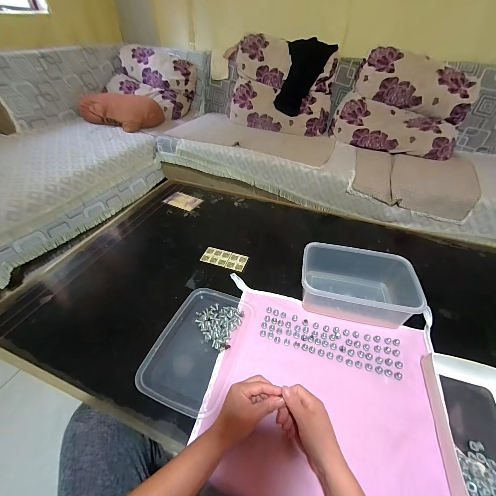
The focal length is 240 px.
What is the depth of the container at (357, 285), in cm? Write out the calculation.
Edges: (301, 280), (426, 301)
Physical size ≈ 30.1 cm
Apparent size = √((426 − 301)² + (301 − 280)²) = 127 px
Depth = focal length × physical size ÷ apparent size = 240 × 30.1 ÷ 127 = 56.9 cm
